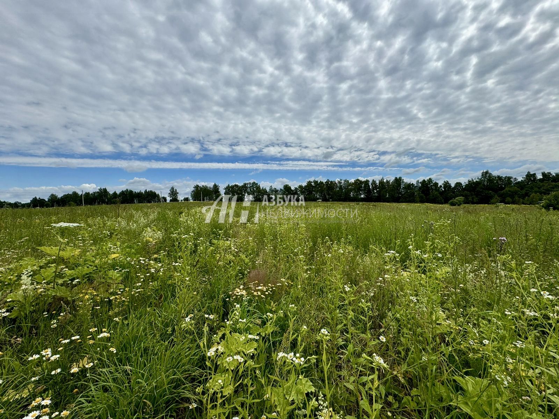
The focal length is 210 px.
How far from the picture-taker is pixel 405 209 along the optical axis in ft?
50.5

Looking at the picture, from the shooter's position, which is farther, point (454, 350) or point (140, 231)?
point (140, 231)

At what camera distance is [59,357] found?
67.9 inches

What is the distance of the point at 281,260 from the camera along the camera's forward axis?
13.7 ft

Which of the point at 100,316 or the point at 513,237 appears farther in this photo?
the point at 513,237

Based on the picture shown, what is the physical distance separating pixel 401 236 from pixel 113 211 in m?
13.5

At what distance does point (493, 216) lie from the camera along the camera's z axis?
8.23 m

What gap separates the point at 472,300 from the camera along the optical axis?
260 cm

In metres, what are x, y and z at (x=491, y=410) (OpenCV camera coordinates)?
(1.27, 1.21, 1.26)

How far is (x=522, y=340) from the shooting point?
154cm

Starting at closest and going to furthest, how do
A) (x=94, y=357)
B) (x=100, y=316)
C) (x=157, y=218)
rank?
(x=94, y=357), (x=100, y=316), (x=157, y=218)

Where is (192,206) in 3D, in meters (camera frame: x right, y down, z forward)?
(-7.06, -0.27, 17.00)

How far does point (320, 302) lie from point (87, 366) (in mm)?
2180

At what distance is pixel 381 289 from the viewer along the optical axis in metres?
2.96

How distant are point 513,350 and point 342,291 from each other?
140cm

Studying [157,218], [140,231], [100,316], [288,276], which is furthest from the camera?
[157,218]

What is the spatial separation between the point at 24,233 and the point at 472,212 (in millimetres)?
19277

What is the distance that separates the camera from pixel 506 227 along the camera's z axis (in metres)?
5.80

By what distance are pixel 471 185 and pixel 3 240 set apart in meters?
94.0

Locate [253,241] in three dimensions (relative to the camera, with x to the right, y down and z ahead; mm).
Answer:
(-683, 836, 5434)

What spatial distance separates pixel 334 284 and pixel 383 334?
2.32 feet

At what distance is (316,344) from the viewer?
2.14 metres

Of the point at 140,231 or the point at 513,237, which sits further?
the point at 140,231
